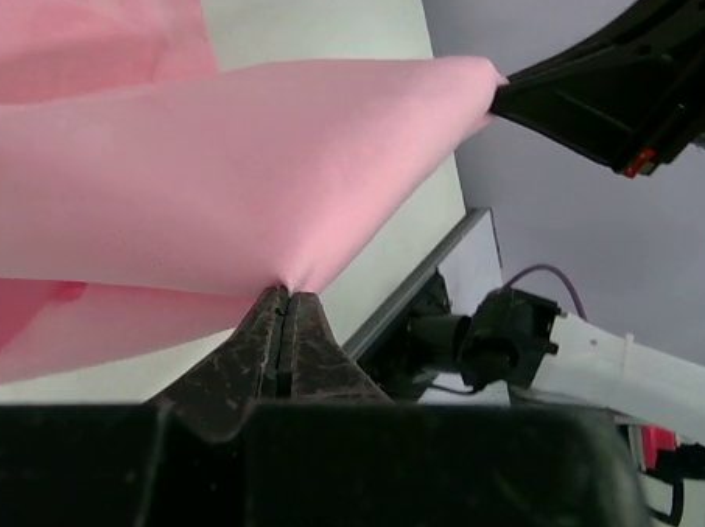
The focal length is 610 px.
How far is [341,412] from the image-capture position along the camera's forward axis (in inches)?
1.38

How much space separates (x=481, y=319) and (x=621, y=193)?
0.32m

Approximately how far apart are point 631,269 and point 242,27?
60.9 centimetres

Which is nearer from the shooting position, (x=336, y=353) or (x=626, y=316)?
(x=336, y=353)

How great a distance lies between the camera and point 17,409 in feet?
0.11

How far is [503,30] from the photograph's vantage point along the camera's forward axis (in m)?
0.75

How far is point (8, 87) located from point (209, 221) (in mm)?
204

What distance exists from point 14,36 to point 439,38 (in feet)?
1.95

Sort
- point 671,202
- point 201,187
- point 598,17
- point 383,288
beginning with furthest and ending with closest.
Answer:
point 671,202 > point 598,17 > point 383,288 > point 201,187

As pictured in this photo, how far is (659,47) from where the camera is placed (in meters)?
0.32

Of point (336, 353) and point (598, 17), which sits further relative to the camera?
point (598, 17)

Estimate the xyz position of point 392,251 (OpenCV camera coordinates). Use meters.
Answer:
(0.042, -0.014, 0.649)

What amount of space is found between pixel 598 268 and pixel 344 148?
2.411 feet

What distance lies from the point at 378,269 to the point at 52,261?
0.45m

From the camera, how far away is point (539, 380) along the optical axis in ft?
1.89

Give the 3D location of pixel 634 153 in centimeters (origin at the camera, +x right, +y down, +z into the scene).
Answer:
(15.7, -6.2, 34.7)

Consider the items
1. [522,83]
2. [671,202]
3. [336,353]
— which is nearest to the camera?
[336,353]

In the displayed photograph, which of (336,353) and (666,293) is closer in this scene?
(336,353)

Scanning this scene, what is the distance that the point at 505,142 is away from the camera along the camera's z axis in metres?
0.81

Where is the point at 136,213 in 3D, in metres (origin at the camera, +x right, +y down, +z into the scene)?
(-0.062, -0.014, 0.170)

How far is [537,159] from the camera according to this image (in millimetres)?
803

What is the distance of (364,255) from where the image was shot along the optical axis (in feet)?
1.96

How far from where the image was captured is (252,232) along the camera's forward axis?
0.16 m
